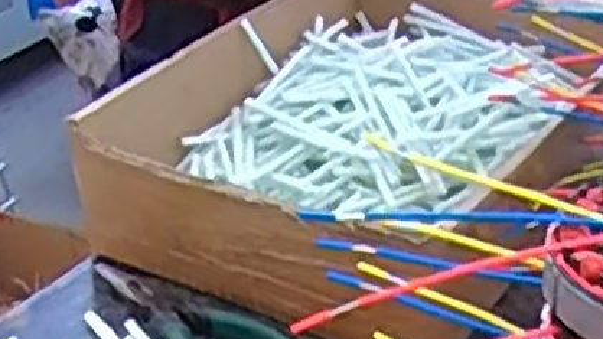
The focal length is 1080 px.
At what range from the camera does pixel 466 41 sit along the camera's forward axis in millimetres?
757

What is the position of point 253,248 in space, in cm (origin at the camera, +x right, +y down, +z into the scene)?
(-2.5, 4.2, 57.1)

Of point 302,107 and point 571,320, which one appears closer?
point 571,320

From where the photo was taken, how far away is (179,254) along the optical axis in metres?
0.611

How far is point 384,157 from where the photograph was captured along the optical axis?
646 millimetres

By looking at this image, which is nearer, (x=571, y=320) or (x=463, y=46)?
(x=571, y=320)

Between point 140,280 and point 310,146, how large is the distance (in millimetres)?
134

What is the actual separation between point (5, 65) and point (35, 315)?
1.617 metres

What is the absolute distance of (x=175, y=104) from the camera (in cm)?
68.3

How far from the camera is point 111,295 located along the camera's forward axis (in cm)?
62.0

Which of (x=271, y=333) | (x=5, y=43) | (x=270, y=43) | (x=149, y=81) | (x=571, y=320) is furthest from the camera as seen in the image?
(x=5, y=43)

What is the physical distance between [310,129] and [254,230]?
133mm

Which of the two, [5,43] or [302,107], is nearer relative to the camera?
[302,107]

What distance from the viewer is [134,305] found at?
0.599m

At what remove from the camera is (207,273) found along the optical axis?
602 millimetres

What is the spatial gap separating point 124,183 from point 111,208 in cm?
2.6

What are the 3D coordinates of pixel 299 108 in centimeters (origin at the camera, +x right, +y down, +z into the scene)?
(-0.1, -3.9, 69.9)

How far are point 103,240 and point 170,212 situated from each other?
0.071 metres

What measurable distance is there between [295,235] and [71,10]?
75.6 cm

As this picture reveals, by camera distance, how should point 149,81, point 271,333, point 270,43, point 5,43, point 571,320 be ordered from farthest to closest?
point 5,43 → point 270,43 → point 149,81 → point 271,333 → point 571,320

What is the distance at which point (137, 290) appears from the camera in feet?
1.986

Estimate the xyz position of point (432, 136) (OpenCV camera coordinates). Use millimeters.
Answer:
(80, -20, 659)

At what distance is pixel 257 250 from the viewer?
57.1 cm
